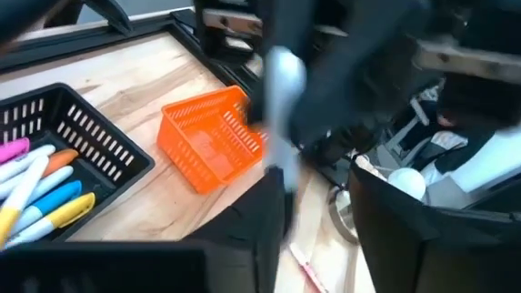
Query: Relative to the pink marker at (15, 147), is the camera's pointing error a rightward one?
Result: yes
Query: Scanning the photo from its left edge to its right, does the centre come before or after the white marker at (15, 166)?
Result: after
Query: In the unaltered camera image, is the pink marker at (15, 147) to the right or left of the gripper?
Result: left
